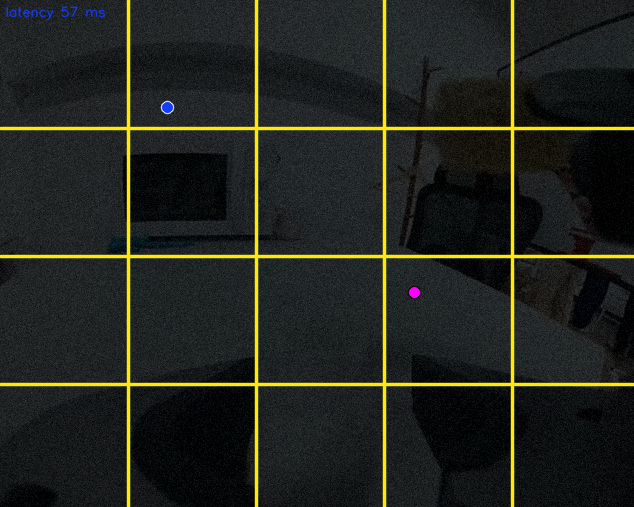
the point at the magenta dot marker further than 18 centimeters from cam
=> yes
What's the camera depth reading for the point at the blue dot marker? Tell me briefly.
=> 71.7 centimeters, roughly.
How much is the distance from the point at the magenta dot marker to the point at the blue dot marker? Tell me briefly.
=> Just about 116.3 centimeters.
